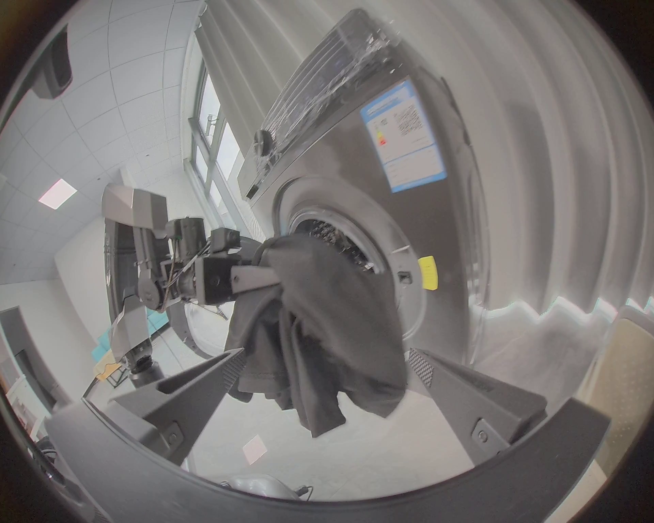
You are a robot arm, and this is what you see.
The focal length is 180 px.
Operator: Which has more distance from the camera: pixel column 474, row 247 or pixel column 415, row 341?
Robot: pixel column 415, row 341
Operator: Which of these is closer to the viewer: pixel column 256, row 282 or pixel column 377, row 356?
Robot: pixel column 377, row 356
Operator: What depth would a depth sensor at the camera report for pixel column 232, row 168? Report lengths in inches. Round it.
Robot: 78 inches
